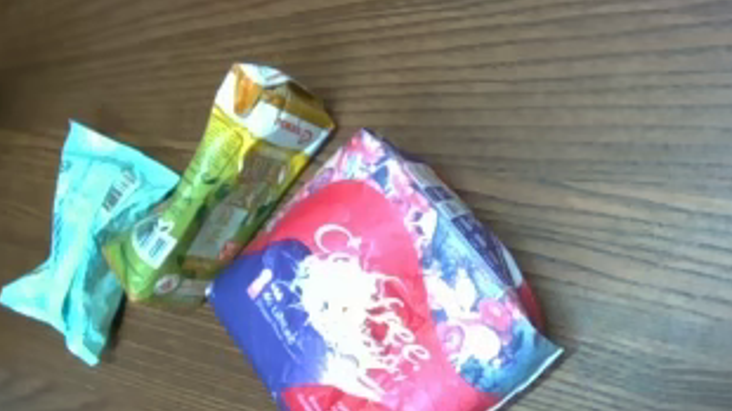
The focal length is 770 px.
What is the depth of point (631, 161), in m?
0.349
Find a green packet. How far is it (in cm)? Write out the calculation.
Location: (268, 131)
Opposite edges: (137, 301), (294, 82)
Span in the image = √((294 − 137)² + (301 − 82)²) = 269 px
True span ≈ 13.9 cm
Depth = focal length × true span ÷ span in the image = 770 × 13.9 ÷ 269 = 39.8 cm
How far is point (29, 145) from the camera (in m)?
0.519
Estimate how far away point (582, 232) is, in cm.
35.7
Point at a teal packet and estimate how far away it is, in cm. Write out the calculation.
Location: (116, 183)
Opposite edges: (48, 325), (127, 146)
Span in the image = √((127 − 48)² + (325 − 146)²) = 196 px
True span ≈ 11.8 cm
Depth = focal length × true span ÷ span in the image = 770 × 11.8 ÷ 196 = 46.4 cm
